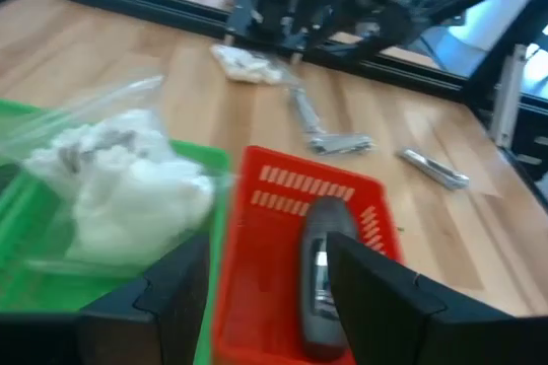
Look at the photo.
**Question:** After going 0.08 m forward, am I still short of the red bin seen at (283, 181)?
**Answer:** Yes

**Question:** Compute the lateral displacement of the red bin from the center of the fingertips.
**Answer:** Close to 0.022 m right.

